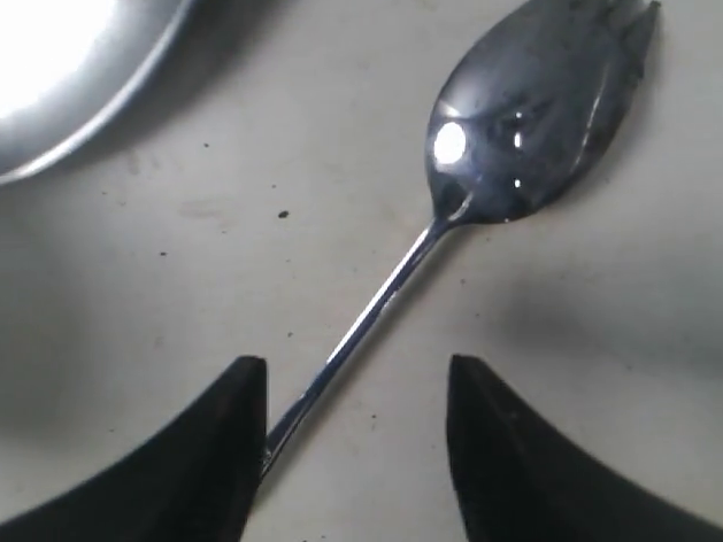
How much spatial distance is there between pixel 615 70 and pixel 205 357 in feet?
0.47

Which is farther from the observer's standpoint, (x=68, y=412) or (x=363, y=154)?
(x=68, y=412)

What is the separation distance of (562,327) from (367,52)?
0.09 m

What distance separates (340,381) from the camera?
0.578 ft

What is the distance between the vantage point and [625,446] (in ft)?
0.52

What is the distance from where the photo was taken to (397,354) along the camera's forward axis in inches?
6.64

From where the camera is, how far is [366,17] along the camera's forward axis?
0.14 metres

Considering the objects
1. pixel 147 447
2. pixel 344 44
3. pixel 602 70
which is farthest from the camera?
pixel 344 44

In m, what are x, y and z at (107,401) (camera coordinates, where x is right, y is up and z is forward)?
(-0.090, -0.046, 0.206)

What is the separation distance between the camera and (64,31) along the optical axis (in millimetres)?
160

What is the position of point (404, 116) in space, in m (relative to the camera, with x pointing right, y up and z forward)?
(0.011, 0.041, 0.148)

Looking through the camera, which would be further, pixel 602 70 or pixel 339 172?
pixel 339 172

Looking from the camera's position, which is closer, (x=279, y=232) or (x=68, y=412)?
(x=279, y=232)

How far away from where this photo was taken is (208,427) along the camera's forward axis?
0.09 m

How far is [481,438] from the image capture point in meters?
0.10

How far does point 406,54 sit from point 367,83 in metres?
0.01

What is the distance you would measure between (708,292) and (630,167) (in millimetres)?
37

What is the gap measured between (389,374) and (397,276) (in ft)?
0.11

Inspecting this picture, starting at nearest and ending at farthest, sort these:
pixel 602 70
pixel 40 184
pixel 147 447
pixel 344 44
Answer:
pixel 147 447
pixel 602 70
pixel 344 44
pixel 40 184

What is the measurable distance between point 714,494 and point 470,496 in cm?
9.4

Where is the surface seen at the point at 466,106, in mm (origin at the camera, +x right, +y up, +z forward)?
(25, 40, 136)

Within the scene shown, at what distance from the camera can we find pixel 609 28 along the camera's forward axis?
122 millimetres

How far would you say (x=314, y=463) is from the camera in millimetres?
189
